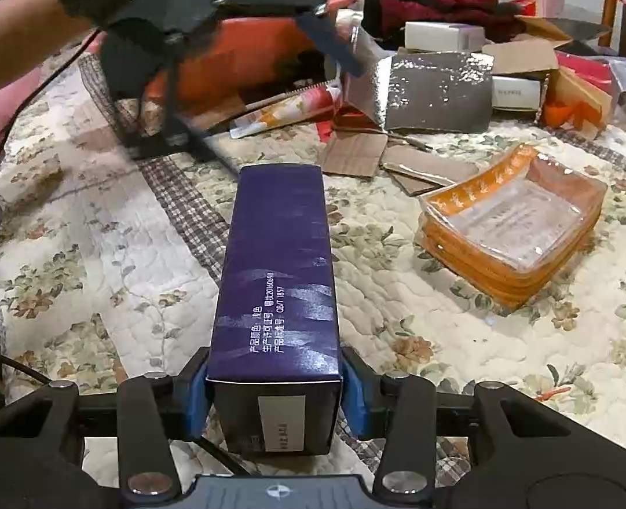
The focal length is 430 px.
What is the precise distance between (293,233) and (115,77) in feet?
0.486

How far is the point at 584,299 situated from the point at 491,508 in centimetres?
20.5

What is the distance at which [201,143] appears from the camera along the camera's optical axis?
22.7 cm

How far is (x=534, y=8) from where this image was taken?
449 millimetres

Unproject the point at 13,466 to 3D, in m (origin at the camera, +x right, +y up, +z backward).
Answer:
(-0.045, -0.033, -0.049)

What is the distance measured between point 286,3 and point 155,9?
7.8 centimetres

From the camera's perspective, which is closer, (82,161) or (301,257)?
(301,257)

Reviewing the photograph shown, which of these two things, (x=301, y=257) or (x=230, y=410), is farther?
(x=301, y=257)

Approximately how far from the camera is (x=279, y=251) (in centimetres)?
15.0

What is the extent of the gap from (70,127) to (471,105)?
1.524 ft

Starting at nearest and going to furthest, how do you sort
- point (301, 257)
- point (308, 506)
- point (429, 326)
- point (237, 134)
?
1. point (308, 506)
2. point (301, 257)
3. point (429, 326)
4. point (237, 134)

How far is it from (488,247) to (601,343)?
82 mm

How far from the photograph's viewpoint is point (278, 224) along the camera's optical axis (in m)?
0.161

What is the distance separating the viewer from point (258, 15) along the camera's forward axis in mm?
233

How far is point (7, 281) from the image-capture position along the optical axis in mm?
257

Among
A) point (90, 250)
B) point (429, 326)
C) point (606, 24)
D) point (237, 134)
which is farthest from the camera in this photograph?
point (606, 24)

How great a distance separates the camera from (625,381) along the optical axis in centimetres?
16.5

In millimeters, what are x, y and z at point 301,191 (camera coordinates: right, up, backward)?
(-5, 26, -178)

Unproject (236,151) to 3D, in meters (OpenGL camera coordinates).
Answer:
(-0.065, 0.088, -0.361)

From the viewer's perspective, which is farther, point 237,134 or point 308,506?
point 237,134

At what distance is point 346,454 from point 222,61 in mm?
370

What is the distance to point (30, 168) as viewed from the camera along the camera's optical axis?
0.397 metres

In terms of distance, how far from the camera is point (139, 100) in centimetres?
21.2
